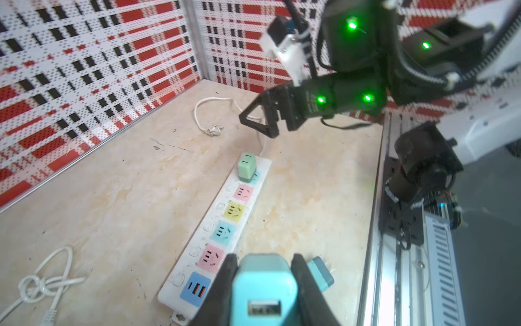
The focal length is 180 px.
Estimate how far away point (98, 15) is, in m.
0.482
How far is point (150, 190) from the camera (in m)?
0.424
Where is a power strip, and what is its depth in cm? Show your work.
Pixel: (218, 232)
Edges: (198, 226), (234, 248)
Apparent span = sqrt((234 - 198)^2 + (248 - 226)^2) = 42 px
Physical span ≈ 7.7 cm
Distance = focal length * physical span / apparent span = 180 * 7.7 / 42 = 33.0 cm
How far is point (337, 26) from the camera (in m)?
0.190
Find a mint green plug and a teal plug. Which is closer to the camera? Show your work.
Mint green plug: at (247, 165), depth ≈ 36.2 cm
Teal plug: at (264, 288), depth ≈ 6.8 cm
Compare the depths: 6.8 < 36.2
Answer: teal plug
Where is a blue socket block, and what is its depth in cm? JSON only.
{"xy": [198, 284], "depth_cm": 27.5}
